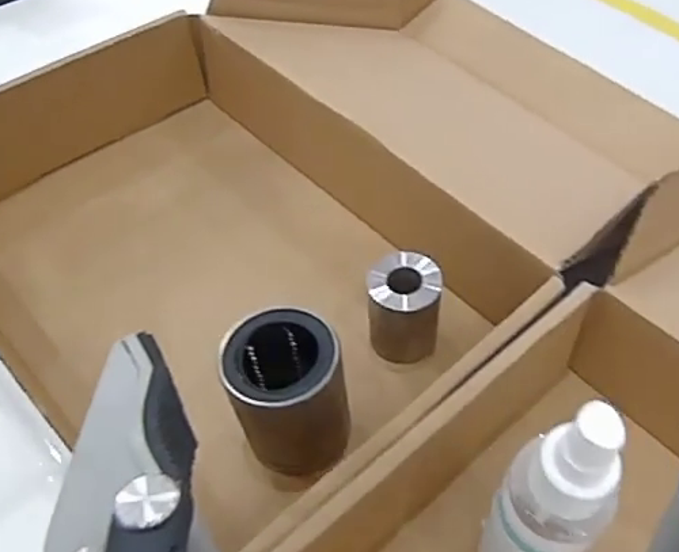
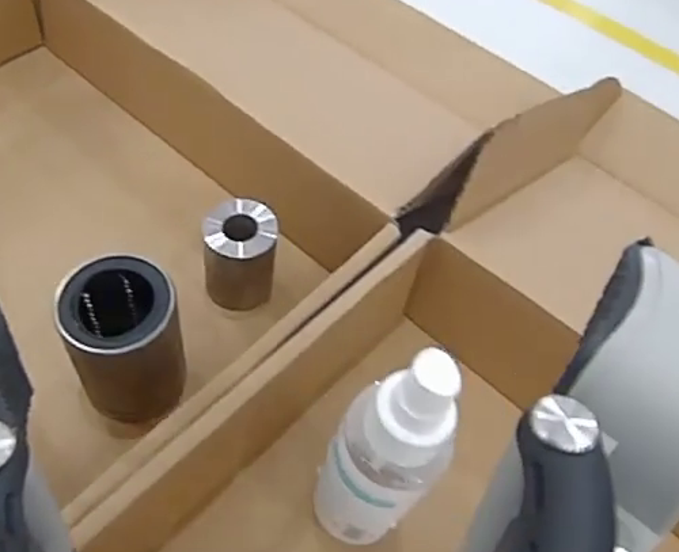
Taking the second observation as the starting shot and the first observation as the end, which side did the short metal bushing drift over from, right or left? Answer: left
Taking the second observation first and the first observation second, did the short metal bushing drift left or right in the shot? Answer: right
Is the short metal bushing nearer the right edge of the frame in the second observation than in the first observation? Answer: no
